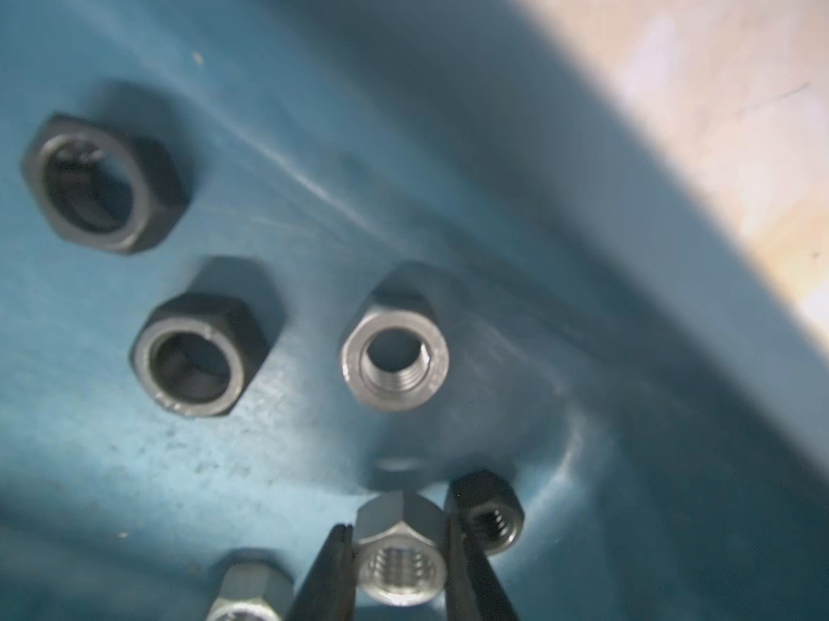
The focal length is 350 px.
1. In standard pixel coordinates, does the silver metal nut at (391, 386) have a larger x-coordinate than the black nut at (112, 214)?
yes
2. If a robot told to pick up whichever of the black nut at (112, 214) or the silver metal nut at (391, 386) is on the right grabbed the wrong one, which did it grab?
the black nut
3. If objects in the photo were listed from top to bottom, which of the black nut at (112, 214) or the silver metal nut at (391, 386) would come later?
the silver metal nut
